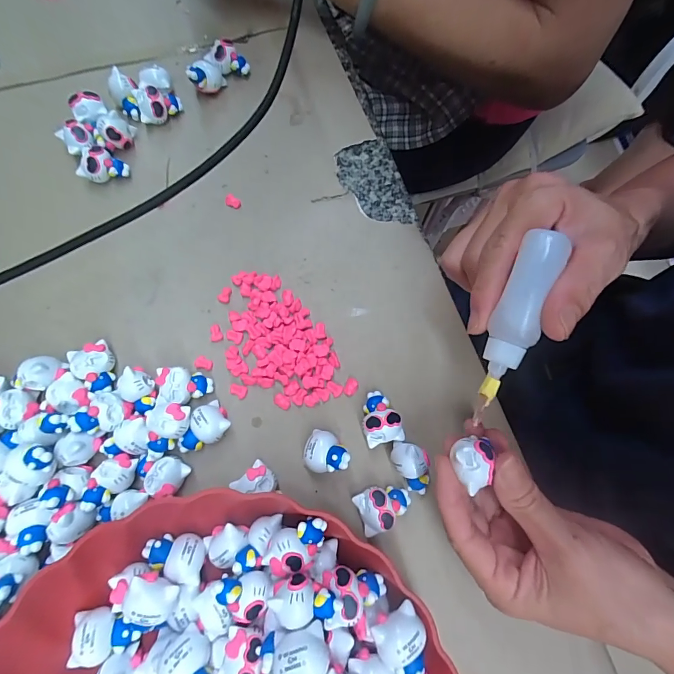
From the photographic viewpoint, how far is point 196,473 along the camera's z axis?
252 millimetres

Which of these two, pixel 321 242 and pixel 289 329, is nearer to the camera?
pixel 289 329

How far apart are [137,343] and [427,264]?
0.224m

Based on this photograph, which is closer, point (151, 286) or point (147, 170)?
point (151, 286)

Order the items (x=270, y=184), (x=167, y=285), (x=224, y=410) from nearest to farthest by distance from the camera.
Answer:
(x=224, y=410), (x=167, y=285), (x=270, y=184)

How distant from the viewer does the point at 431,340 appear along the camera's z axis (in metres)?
0.283

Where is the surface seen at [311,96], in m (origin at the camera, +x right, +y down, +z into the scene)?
(-0.023, -0.210, 0.332)

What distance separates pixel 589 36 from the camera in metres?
0.289

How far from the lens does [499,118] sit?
1.437 ft

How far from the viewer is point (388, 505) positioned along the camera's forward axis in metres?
0.236

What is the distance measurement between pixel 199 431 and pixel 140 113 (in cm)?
26.5

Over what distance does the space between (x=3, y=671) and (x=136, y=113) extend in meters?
0.375

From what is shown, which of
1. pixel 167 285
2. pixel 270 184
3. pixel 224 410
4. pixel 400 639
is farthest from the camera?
pixel 270 184

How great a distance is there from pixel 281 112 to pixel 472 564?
355 millimetres

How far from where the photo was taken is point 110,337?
0.276 metres

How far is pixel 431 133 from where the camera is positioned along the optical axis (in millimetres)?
421

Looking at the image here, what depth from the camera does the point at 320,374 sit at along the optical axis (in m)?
0.270

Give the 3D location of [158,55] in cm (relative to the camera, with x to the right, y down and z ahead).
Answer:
(-16.1, -25.3, 34.2)

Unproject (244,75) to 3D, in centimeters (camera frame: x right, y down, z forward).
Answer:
(-8.2, -23.1, 33.7)

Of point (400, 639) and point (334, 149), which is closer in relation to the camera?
point (400, 639)

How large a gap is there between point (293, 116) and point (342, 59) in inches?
3.05

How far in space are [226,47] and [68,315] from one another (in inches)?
9.89

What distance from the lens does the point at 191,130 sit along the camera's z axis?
0.325 metres
